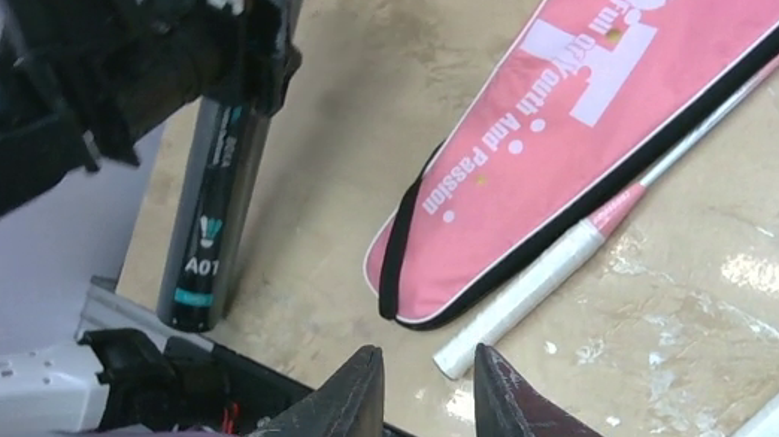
[request] From the jaws, how far left or right is the long black tube @ 229,133? Round it.
[reply] It comes to 7 inches to the left.
[request] Identify the one nearer the gripper fingertips: the pink cover @ 660,3 or the white racket handle @ 584,240.
[reply] It would be the white racket handle.
[request] How far is the long black tube @ 229,133 in front of your fingers, counting only the direction they point? Round it.
[reply] Approximately 13 inches.
